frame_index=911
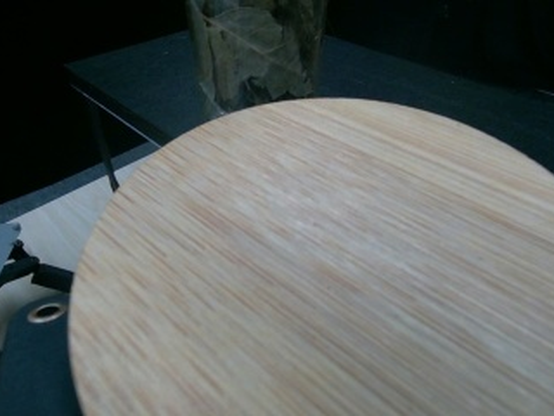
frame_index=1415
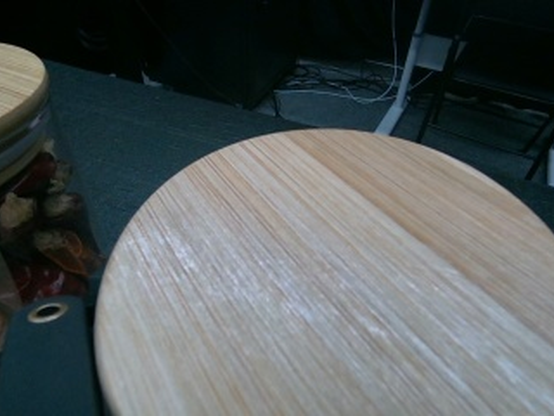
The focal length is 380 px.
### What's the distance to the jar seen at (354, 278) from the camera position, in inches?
2.6

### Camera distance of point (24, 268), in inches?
4.3

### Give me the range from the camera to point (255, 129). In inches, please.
9.4

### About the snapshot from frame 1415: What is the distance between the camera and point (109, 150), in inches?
8.6

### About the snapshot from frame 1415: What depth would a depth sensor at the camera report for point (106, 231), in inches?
6.8

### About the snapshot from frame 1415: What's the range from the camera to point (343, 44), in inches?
83.4

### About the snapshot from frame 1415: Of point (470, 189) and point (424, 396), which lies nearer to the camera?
point (424, 396)

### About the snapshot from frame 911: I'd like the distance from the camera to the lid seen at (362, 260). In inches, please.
2.4

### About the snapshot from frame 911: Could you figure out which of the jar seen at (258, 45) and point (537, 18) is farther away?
point (537, 18)

